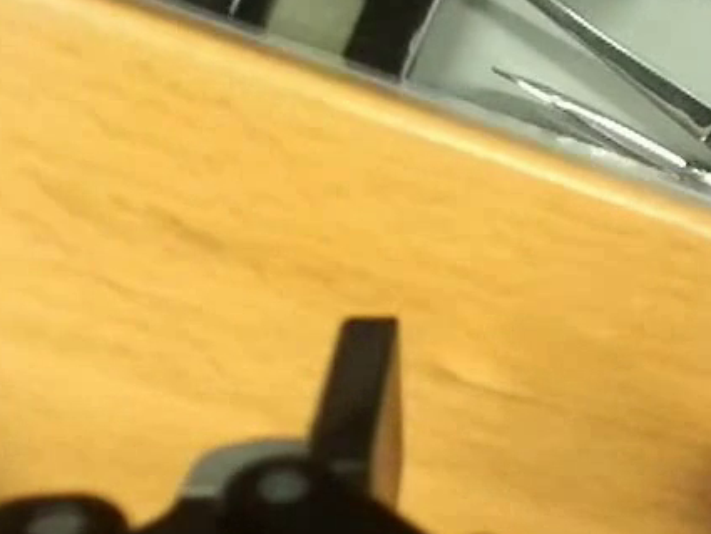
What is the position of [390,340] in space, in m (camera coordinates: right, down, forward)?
(0.004, 0.009, 0.147)

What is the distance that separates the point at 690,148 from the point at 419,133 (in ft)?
0.66

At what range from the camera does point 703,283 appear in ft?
0.67

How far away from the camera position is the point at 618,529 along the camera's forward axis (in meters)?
0.22

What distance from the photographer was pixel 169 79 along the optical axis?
0.642 feet

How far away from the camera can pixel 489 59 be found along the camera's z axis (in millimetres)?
374

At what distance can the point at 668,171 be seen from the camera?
0.38m

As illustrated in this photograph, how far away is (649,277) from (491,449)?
0.04 metres

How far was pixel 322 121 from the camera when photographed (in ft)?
0.65

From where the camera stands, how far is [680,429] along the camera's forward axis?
0.21 m

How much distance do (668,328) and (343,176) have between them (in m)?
0.06

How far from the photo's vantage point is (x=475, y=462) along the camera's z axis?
213mm

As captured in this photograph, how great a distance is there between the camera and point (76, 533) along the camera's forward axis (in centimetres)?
10.6

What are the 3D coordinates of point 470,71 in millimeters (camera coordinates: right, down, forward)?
(36, -60, 375)

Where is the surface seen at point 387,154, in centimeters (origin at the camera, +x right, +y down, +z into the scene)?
(0.5, -1.8, 19.9)
